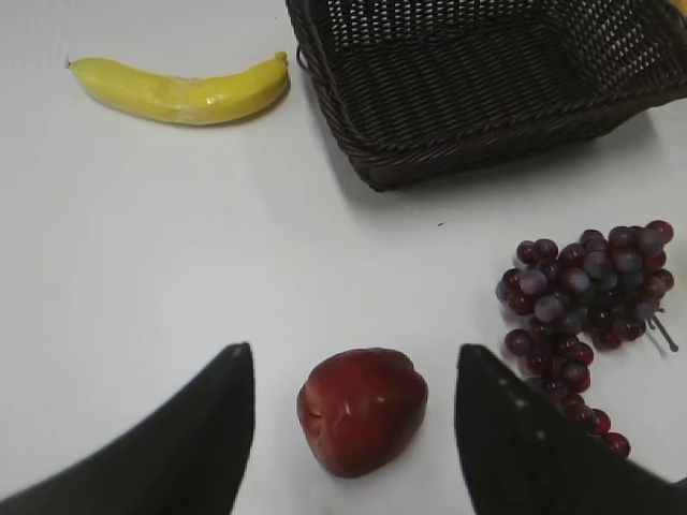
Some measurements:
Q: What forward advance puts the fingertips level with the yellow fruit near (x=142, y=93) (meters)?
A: 0.351 meters from the fingertips.
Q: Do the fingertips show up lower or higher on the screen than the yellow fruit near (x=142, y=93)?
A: In the picture, the fingertips appear lower than the yellow fruit near (x=142, y=93).
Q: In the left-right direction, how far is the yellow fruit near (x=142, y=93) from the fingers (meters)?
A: Close to 0.173 meters to the left.
